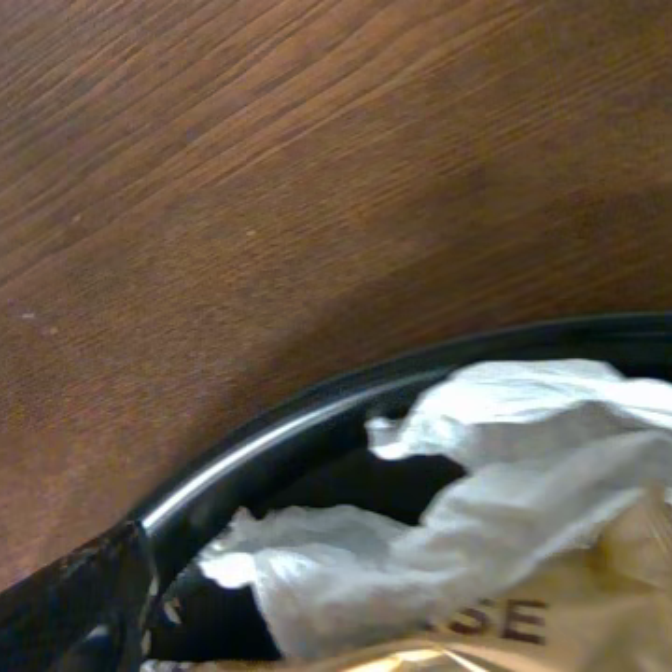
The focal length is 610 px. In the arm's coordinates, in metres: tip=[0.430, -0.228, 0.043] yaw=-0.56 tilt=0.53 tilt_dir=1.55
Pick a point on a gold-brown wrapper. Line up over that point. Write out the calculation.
Gold-brown wrapper: pixel (609, 609)
Spot straight below the gripper: (447, 521)
Gap right in the image ≈ 0.028 m
Gap up in the image ≈ -0.006 m
Image right, in the arm's axes = (cos(yaw), sin(yaw)) = (cos(-0.56), sin(-0.56)) = (0.847, -0.531)
Image up, in the arm's axes = (-sin(yaw), cos(yaw)) = (0.531, 0.847)
Move = gap right × image right + gap up × image up = 0.028 × (0.847, -0.531) + (-0.006) × (0.531, 0.847) = (0.021, -0.020) m
New position = tip + move = (0.430, -0.228) + (0.021, -0.020) = (0.451, -0.248) m
Distance to move = √(0.021² + (-0.020)²) = 0.029 m
Lined up before the move (within 0.02 m)? 0.029 ≥ 0.02, so no
